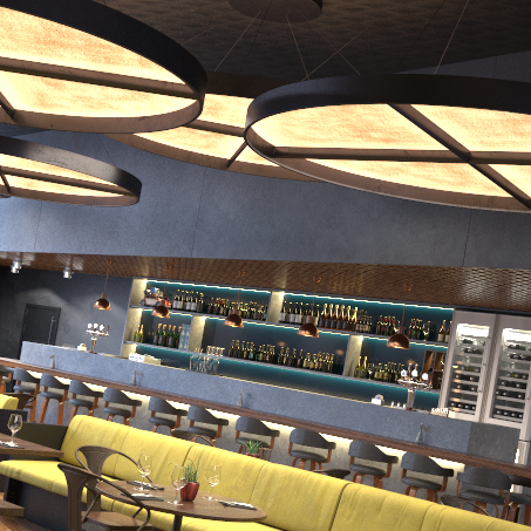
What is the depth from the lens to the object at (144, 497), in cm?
584.1
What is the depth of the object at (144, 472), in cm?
614.6
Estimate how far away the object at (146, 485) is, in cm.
631.6
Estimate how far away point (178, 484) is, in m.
5.769
